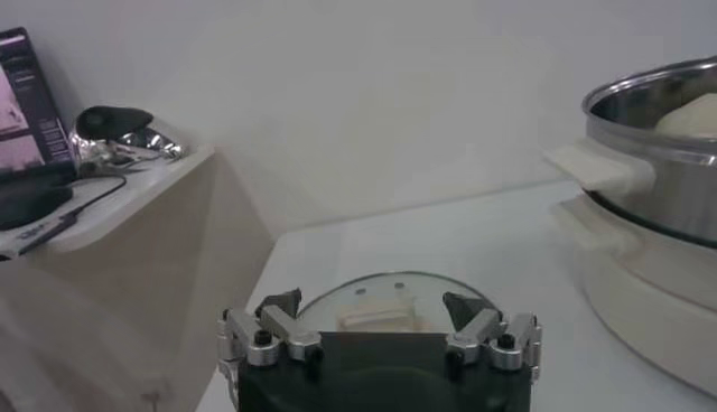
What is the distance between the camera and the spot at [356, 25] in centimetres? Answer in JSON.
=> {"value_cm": 58.5}
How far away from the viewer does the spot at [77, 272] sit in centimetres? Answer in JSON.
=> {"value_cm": 84.7}
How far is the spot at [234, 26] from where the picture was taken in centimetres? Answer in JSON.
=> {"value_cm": 59.9}
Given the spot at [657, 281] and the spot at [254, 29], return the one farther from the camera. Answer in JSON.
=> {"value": "spot at [254, 29]"}
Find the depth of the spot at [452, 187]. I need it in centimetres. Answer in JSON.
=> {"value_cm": 69.3}
